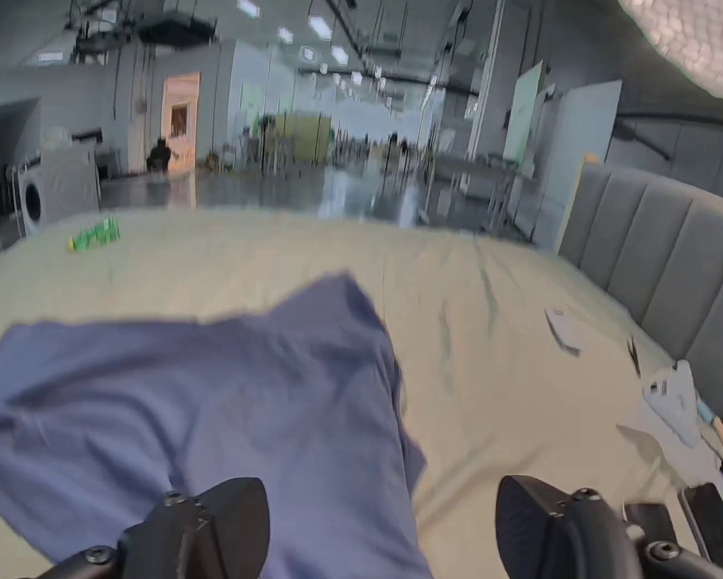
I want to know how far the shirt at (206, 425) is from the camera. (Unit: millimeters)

Approximately 249 mm.

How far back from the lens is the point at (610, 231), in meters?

Approximately 0.689 m.

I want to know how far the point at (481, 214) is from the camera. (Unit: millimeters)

Approximately 4311 mm.

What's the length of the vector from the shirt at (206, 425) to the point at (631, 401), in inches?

Approximately 21.6 in.

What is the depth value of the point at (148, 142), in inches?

Approximately 231.3 in.

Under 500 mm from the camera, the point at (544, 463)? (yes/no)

Yes.

